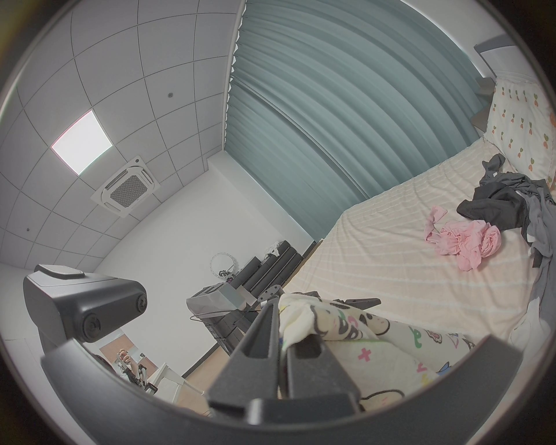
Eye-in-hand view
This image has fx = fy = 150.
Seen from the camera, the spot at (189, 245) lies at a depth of 9.0 ft.
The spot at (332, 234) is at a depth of 5.1 ft.
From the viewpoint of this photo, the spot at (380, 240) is 2.6 ft away.
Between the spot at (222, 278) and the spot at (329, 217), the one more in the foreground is the spot at (329, 217).
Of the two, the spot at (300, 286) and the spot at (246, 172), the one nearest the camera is the spot at (300, 286).
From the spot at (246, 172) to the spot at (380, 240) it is 9.6 ft.
